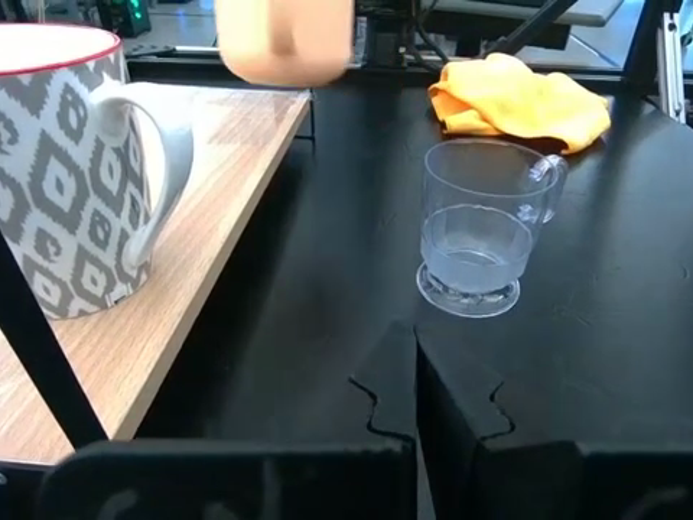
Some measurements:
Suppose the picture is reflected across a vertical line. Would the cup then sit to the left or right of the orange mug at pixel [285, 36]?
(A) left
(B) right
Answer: (A)
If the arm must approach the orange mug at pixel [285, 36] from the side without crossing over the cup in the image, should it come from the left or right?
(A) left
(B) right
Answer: (A)
